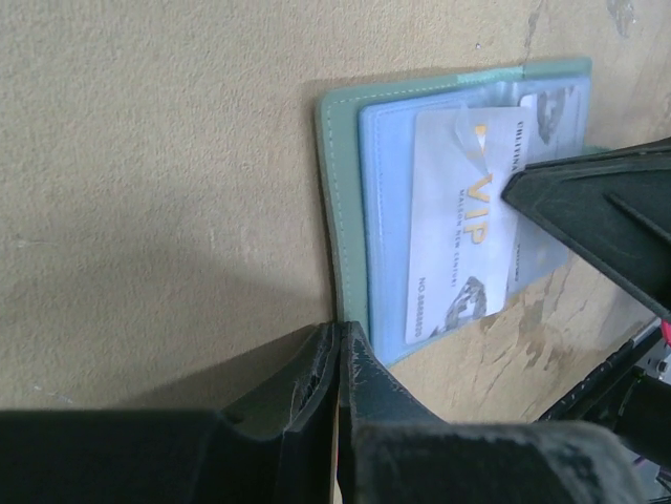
Which is the closer of the two, the point at column 303, row 307 or the point at column 475, row 243? The point at column 303, row 307
Estimate depth: the point at column 30, row 205. Around 9.4 centimeters
Depth of the point at column 373, row 185 from the viewer? Around 13.9 centimeters
how far apart the point at column 475, row 243 and the point at column 172, row 209 Around 11.0 centimeters
